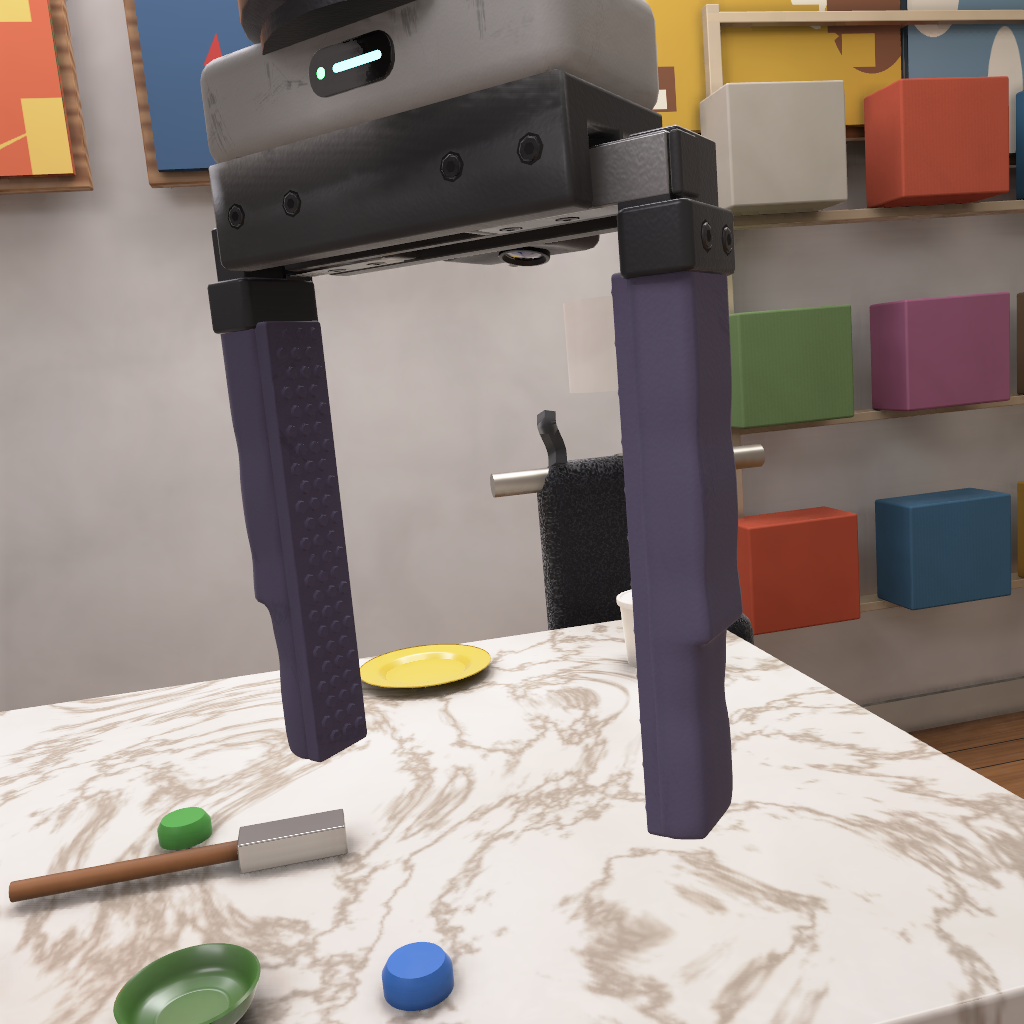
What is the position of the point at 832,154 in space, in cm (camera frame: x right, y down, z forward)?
(87.9, -98.1, 254.8)

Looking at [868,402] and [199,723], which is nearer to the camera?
[199,723]

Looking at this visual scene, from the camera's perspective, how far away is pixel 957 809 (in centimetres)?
87.1

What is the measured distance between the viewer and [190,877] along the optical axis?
2.852 ft

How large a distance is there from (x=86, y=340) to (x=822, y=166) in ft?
6.731

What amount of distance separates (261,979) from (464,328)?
218.9 cm

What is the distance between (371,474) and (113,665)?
0.900 metres

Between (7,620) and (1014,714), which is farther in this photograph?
(1014,714)

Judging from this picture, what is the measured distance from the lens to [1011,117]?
2852mm

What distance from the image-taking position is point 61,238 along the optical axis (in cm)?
244.6

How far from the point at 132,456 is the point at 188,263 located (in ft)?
1.800

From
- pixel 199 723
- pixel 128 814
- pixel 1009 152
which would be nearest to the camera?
pixel 128 814

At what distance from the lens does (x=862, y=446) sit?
9.984 ft

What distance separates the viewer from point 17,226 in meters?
2.420

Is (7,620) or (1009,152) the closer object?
(7,620)

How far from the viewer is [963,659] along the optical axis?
323.7 cm

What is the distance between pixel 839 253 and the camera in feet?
9.634

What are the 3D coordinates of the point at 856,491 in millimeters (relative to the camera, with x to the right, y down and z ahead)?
(1135, -68, 3060)

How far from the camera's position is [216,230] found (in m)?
0.200

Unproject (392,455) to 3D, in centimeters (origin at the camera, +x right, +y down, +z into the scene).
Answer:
(-34.9, -16.5, 271.0)

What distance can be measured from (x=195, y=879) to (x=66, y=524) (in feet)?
6.356

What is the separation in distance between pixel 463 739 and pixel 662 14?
7.367 ft

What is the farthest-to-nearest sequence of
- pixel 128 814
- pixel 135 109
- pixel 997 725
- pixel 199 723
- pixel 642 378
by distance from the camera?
pixel 997 725, pixel 135 109, pixel 199 723, pixel 128 814, pixel 642 378
